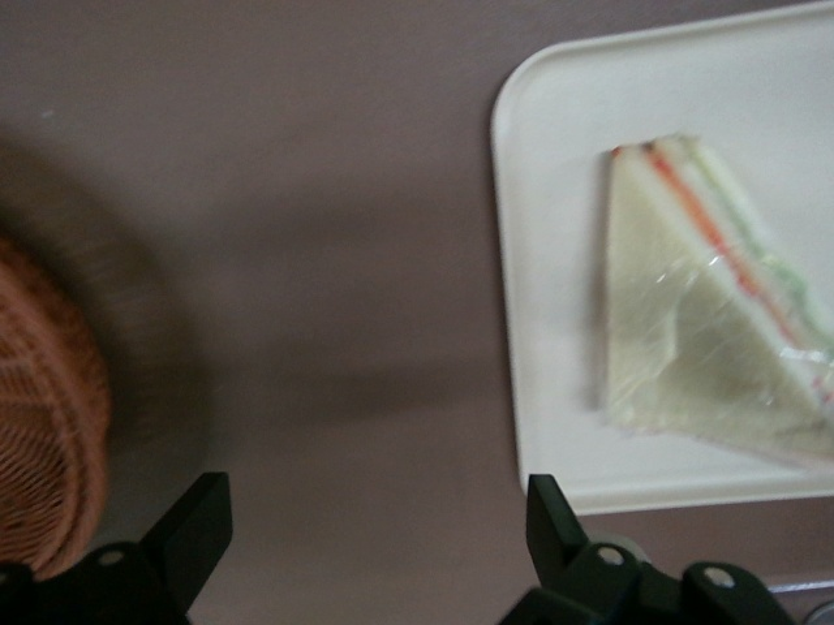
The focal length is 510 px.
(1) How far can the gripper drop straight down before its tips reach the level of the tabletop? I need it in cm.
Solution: The tool tip's height over the tabletop is 13.5 centimetres.
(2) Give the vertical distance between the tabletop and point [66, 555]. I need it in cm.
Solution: Measured up from the tabletop, point [66, 555] is at 5.9 centimetres.
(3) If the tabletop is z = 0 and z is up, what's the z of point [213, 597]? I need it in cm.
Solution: Measured up from the tabletop, point [213, 597] is at 0.0 centimetres.
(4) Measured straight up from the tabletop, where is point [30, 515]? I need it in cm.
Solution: Relative to the tabletop, the height of point [30, 515] is 2.3 centimetres.
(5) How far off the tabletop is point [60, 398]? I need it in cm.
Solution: Relative to the tabletop, the height of point [60, 398] is 6.1 centimetres.
